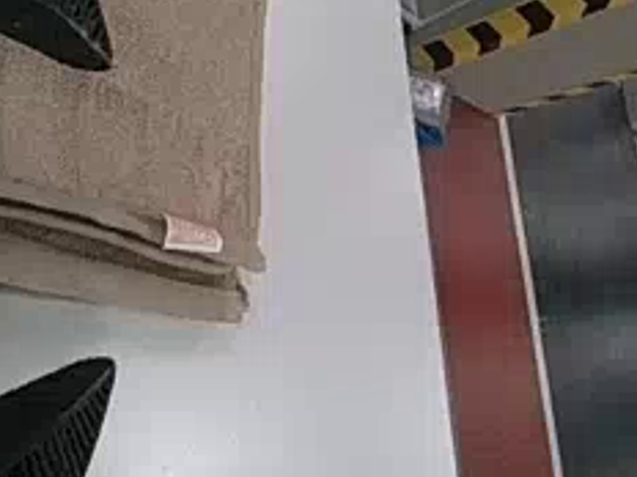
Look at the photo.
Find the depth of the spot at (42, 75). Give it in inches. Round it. Approx. 9 in
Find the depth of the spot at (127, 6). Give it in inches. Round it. Approx. 10 in
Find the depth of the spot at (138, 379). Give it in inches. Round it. Approx. 10 in
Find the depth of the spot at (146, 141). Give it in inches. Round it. Approx. 10 in
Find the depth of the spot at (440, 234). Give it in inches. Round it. Approx. 91 in
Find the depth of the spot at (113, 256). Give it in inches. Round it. Approx. 9 in
